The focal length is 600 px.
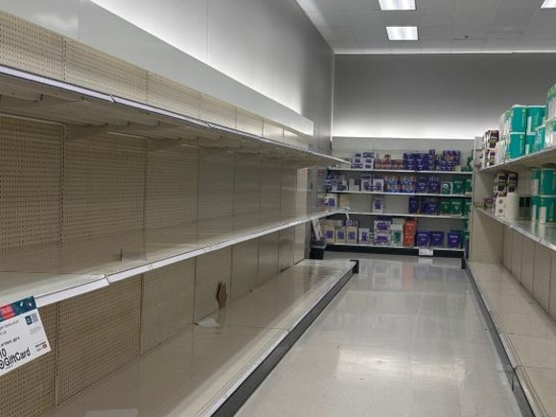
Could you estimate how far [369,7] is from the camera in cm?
828

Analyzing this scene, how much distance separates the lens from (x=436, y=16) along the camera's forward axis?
8462mm

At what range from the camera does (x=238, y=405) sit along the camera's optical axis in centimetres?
320

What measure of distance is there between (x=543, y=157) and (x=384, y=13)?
470 centimetres

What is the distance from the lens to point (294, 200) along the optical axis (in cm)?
794

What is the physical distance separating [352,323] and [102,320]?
2.73 metres

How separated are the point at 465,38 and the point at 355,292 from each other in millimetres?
5138

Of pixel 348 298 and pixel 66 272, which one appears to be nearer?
pixel 66 272

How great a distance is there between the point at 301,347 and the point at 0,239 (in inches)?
102

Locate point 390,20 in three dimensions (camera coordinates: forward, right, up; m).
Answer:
(8.83, 1.67, 2.78)

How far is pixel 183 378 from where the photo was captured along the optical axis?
10.4 ft

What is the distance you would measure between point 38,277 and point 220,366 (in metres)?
1.70

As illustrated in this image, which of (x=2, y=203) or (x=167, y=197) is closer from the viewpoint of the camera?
(x=2, y=203)

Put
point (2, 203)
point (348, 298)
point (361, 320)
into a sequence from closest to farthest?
point (2, 203) < point (361, 320) < point (348, 298)

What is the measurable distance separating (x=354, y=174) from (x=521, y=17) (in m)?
4.05

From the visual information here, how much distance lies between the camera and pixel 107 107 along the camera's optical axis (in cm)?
210

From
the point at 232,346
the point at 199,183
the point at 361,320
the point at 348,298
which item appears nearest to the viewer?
the point at 232,346

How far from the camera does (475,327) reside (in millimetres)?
5217

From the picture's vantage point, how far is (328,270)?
750 cm

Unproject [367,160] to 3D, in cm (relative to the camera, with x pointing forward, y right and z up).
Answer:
(1074, 162, 86)

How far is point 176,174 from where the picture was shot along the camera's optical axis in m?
4.08

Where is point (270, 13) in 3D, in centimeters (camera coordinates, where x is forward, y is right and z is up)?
(710, -8, 229)
